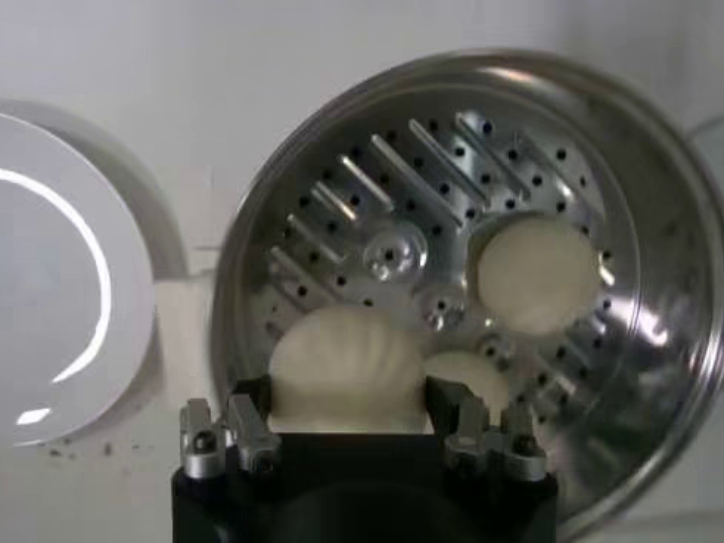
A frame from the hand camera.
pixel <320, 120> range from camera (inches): 9.4
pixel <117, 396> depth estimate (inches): 17.9
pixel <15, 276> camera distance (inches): 17.1
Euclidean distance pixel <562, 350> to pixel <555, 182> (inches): 4.8
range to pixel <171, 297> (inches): 10.4
